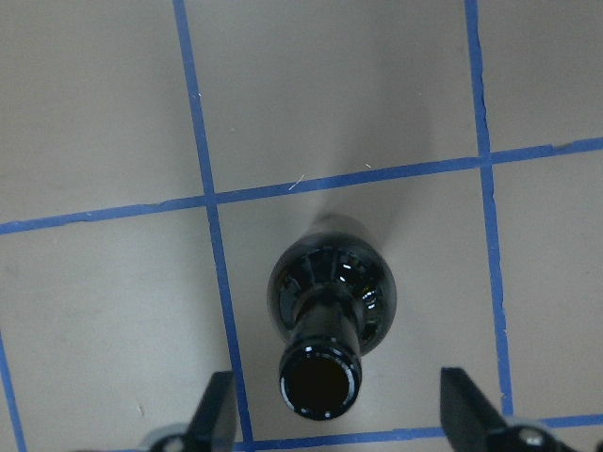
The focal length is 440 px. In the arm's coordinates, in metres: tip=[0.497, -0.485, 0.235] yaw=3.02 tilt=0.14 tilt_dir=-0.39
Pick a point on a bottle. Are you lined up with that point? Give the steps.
Bottle: pixel (332, 287)
Going straight down, the gripper lands at: (336, 386)
Offset right in the image ≈ -0.004 m
Offset up in the image ≈ 0.027 m
Image right, in the arm's axes = (cos(yaw), sin(yaw)) = (cos(3.02), sin(3.02)) = (-0.993, 0.121)
Image up, in the arm's axes = (-sin(yaw), cos(yaw)) = (-0.121, -0.993)
Move = offset right × image right + offset up × image up = -0.004 × (-0.993, 0.121) + 0.027 × (-0.121, -0.993) = (0.001, -0.027) m
Target = tip + move = (0.497, -0.485) + (0.001, -0.027) = (0.498, -0.512) m
Distance to move = √(0.001² + (-0.027)²) = 0.027 m
Lined up (within 0.02 m)? 0.027 ≥ 0.02, so no
